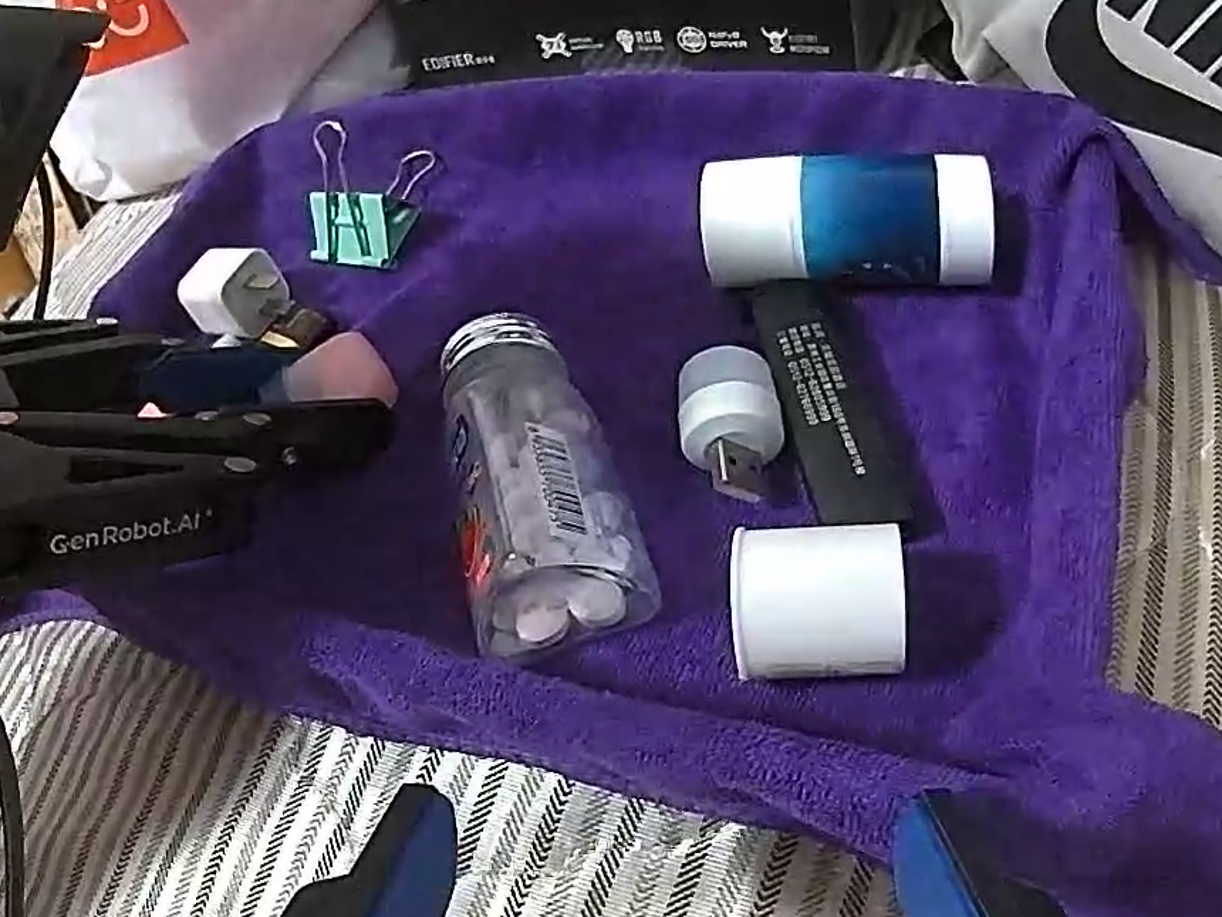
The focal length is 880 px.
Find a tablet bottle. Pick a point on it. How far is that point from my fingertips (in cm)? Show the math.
Where the fingertips would meet: pixel (683, 821), depth ≈ 12.9 cm
Tablet bottle: pixel (539, 495), depth ≈ 17.1 cm
Forward = object depth - fingertip depth = 17.1 - 12.9 = 4.2 cm
Right of the fingertips ≈ -2.8 cm
Down from the fingertips ≈ -5.3 cm
Total distance = √(forward² + right² + down²) = √(4.2² + (-2.8)² + (-5.3)²) = 7.3 cm
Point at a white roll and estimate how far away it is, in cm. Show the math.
Location: (819, 602)
Edges: (730, 606), (906, 599)
Size in the image = √((906 - 730)² + (606 - 599)²) = 176 px
Physical size ≈ 3.2 cm
Depth = focal length · physical size / size in the image = 880 · 3.2 / 176 = 16.0 cm
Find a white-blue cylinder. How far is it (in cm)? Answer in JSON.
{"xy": [844, 218], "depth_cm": 20.3}
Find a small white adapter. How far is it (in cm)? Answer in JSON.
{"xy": [731, 410], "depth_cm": 18.8}
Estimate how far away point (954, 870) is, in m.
0.095
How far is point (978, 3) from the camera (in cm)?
23.0
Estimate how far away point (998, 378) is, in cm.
20.2
